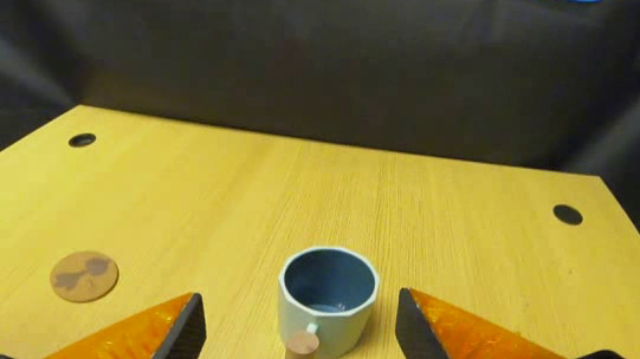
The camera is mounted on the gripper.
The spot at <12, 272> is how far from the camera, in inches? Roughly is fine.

13 in

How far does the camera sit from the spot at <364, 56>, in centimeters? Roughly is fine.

57 cm

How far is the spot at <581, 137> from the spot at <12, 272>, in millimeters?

921 mm

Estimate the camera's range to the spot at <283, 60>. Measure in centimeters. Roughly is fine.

59 cm

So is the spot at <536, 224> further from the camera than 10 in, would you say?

yep

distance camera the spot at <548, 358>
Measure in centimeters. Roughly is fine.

9 cm

